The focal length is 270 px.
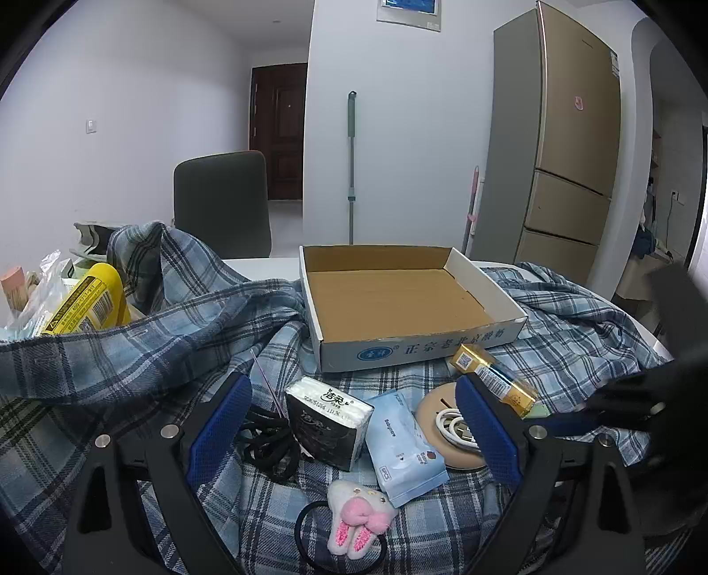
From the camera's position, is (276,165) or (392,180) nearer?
(392,180)

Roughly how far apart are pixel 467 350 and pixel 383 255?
0.207 metres

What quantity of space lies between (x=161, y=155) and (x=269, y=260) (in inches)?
81.31

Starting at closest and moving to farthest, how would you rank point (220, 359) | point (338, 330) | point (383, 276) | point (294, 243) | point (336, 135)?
point (220, 359)
point (338, 330)
point (383, 276)
point (336, 135)
point (294, 243)

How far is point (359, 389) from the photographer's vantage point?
0.230 m

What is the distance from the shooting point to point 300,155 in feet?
11.221

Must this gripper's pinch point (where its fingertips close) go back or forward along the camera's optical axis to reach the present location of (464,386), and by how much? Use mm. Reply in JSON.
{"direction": "back", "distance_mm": 31}

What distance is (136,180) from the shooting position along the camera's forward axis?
4.313 feet

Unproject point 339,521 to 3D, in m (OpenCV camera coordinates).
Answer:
(-0.008, 0.121, 0.112)

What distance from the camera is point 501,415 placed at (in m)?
0.075

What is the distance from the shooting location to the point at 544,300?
0.351m

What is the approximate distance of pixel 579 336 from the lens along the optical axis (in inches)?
11.97

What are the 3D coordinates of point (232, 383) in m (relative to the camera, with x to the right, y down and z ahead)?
(-0.046, 0.032, 0.092)

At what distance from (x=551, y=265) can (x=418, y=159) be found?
0.821 meters

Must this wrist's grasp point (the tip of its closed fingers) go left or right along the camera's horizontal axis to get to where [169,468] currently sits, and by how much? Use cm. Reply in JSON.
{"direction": "left", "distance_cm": 4.7}

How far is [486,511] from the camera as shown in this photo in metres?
0.127

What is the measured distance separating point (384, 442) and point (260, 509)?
9.4 centimetres

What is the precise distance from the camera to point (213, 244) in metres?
0.926

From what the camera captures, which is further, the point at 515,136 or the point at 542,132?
the point at 515,136

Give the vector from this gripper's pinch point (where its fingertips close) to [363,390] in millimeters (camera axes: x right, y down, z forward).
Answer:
(9, 46, 99)

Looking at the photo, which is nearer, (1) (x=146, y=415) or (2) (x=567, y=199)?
(1) (x=146, y=415)

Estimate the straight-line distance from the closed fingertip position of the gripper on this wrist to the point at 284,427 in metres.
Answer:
0.079

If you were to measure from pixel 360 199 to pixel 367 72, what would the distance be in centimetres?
68.2

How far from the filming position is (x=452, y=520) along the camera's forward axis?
12.7 cm

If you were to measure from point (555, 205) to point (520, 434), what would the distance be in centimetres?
116.6

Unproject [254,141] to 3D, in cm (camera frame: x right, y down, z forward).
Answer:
(-146.1, -231.3, 333.7)

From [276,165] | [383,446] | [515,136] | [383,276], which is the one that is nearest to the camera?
[383,446]
